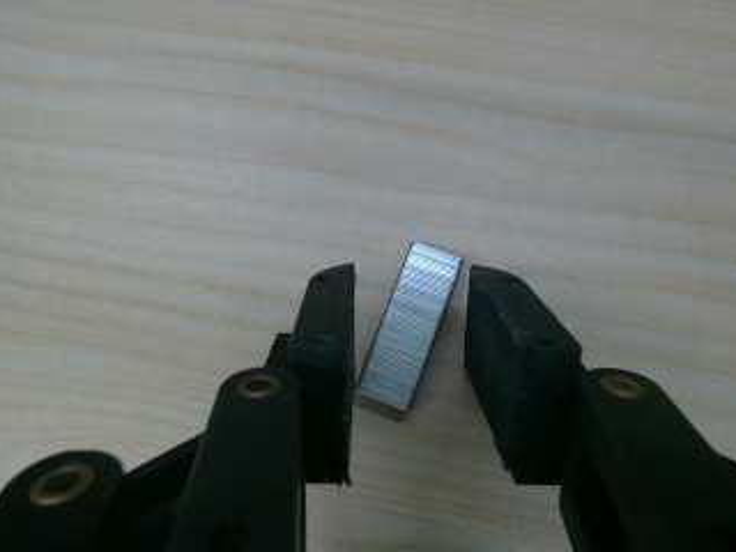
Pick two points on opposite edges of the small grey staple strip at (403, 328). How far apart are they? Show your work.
Real size ~ 1.2 cm
Opposite edges: (382, 321), (432, 339)
Apparent size = sqrt((432 - 382)**2 + (339 - 321)**2) = 53 px
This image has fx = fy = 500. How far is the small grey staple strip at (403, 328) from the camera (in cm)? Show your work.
Depth = focal length * real size / apparent size = 500 * 1.2 / 53 = 11.3 cm
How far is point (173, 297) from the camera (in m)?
0.125
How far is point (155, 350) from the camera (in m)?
0.122
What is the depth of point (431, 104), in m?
0.134
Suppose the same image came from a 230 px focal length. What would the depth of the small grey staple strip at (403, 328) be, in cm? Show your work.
Depth = focal length * real size / apparent size = 230 * 1.2 / 53 = 5.2 cm
